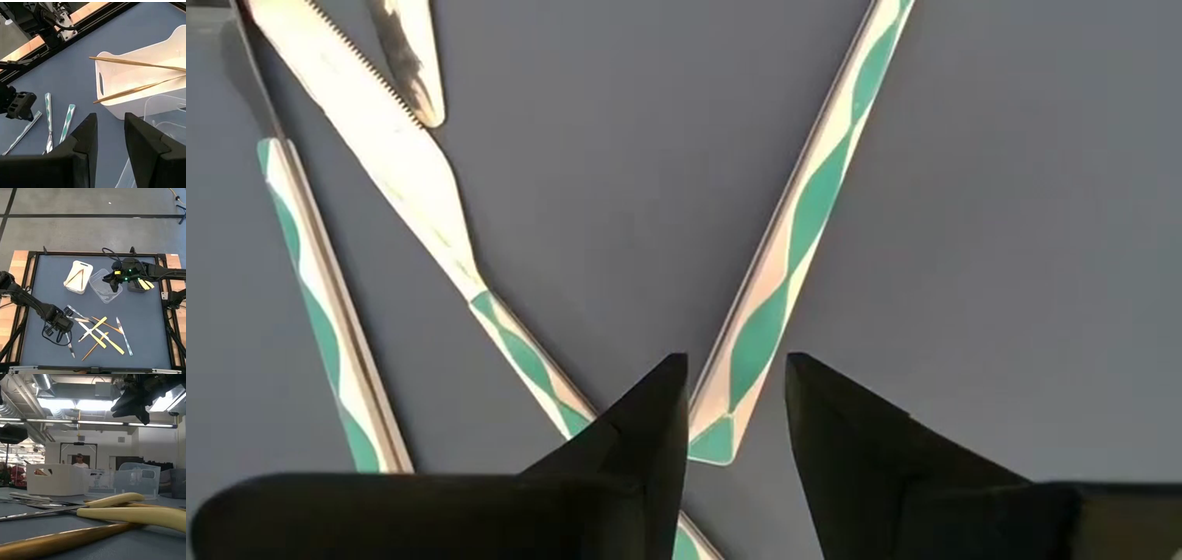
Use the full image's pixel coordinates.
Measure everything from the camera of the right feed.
Determine the vertical component, in the gripper camera image, of the serrated knife at (x=390, y=141)'s offset from the gripper's pointing line. Measure in millimeters.
up: 47
How far across, left or right, is the serrated knife at (x=390, y=141) from the jaws, in millimeters?
left: 84
The serrated knife at (x=390, y=141): still ahead of the fingertips after they advance 20 mm in the direction they face?
yes
